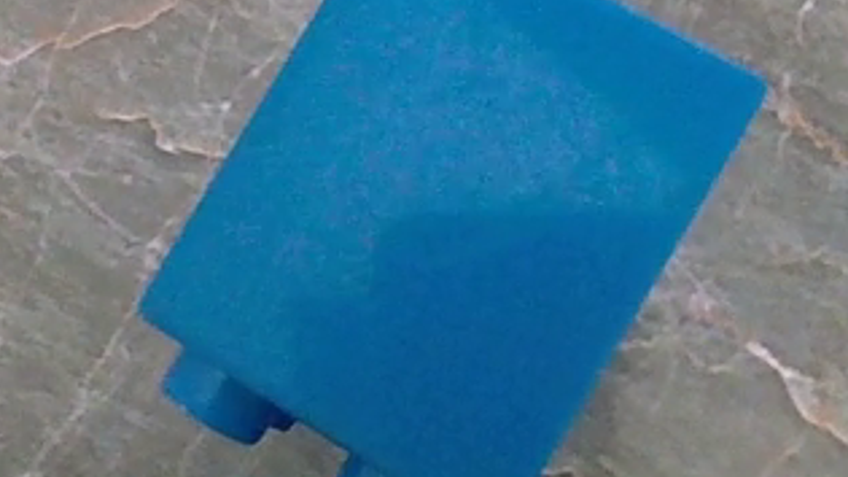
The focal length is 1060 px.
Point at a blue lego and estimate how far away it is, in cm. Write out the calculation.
Position in the image: (410, 270)
Edges: (251, 118), (621, 339)
Span in pixels = √((621 − 251)² + (339 − 118)²) = 431 px
True span ≈ 3.1 cm
Depth = focal length × true span / span in pixels = 1060 × 3.1 / 431 = 7.6 cm
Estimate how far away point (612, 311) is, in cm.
7.4
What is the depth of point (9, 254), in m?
0.12
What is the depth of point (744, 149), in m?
0.10
